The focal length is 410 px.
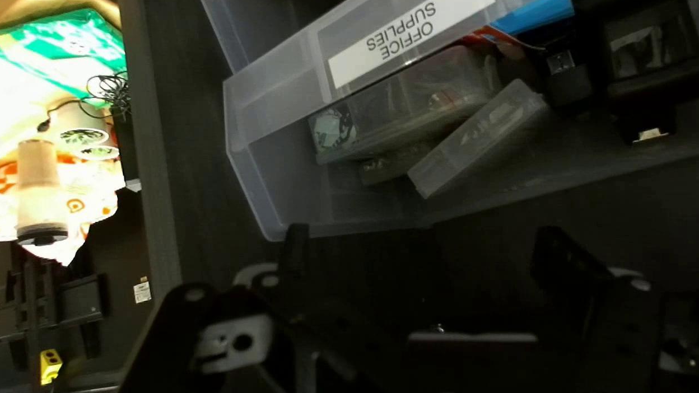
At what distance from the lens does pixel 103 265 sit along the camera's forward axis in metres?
1.846

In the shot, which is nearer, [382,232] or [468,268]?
[382,232]

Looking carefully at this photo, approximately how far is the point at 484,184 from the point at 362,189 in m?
0.134

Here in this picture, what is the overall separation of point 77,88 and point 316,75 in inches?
24.43

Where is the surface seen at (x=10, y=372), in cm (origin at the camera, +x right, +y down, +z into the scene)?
(-170.8, 89.0, 206.8)

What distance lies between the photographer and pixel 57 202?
843 mm

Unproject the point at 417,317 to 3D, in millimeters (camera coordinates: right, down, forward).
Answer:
(70, 124, 421)

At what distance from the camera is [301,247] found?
0.135 m

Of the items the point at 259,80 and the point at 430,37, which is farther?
the point at 259,80

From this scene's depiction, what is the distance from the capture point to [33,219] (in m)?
0.795

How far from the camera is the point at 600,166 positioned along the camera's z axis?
1.180 feet

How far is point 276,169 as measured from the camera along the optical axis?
286 mm

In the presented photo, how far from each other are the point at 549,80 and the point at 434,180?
94 millimetres

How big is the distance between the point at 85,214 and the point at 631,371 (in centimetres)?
124.0

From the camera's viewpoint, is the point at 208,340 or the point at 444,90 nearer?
the point at 208,340

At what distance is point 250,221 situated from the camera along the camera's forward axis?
273 millimetres

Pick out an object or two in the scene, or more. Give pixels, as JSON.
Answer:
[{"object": "slim clear case", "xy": [478, 139]}, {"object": "larger clear box", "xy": [402, 113]}]

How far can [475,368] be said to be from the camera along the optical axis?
0.085 meters
